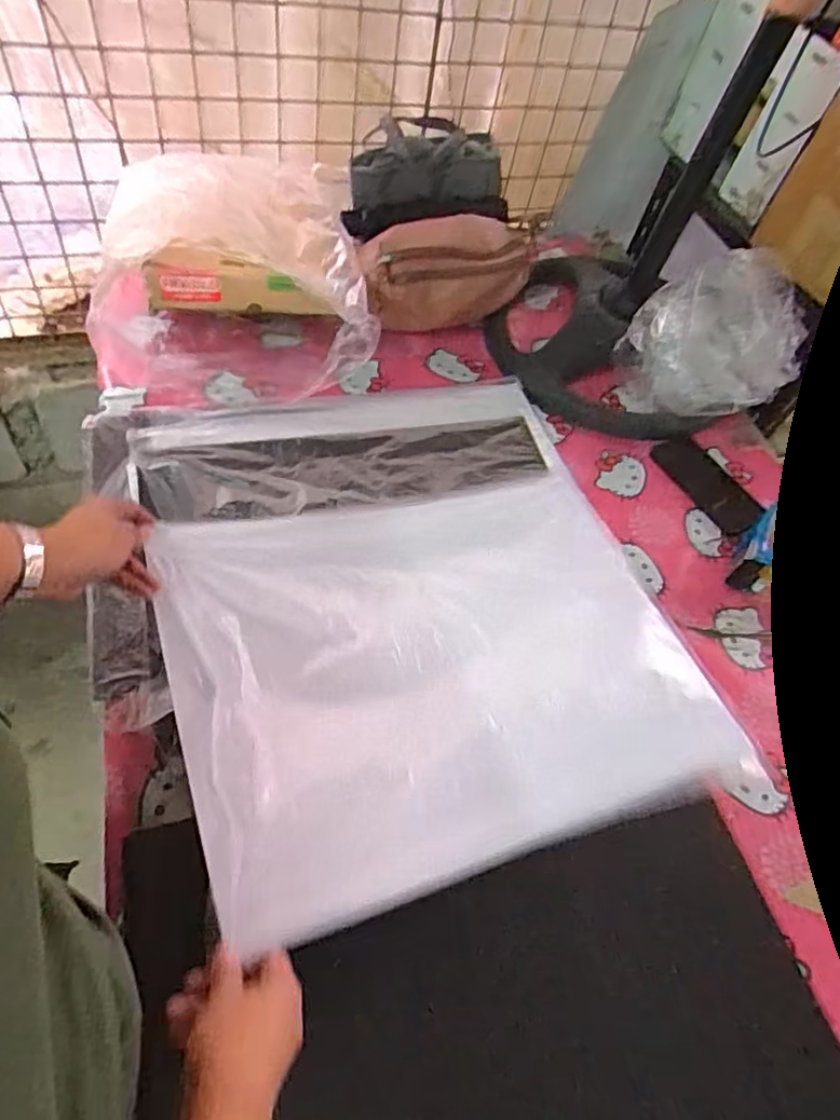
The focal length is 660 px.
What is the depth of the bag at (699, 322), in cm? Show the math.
Opposite edges: (618, 341), (804, 339)
Real size ≈ 25.4 cm
Size in the image = √((804 - 618)² + (341 - 339)²) = 186 px
Distance = focal length × real size / size in the image = 660 × 25.4 / 186 = 90.1 cm
